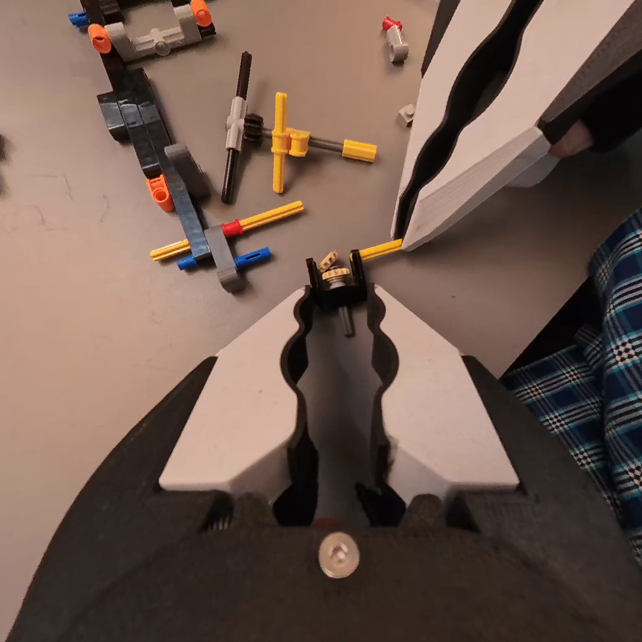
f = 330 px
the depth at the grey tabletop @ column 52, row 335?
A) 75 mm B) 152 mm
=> B)
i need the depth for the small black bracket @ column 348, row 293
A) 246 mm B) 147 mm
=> B)
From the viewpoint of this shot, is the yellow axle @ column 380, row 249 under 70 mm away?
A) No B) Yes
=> A)
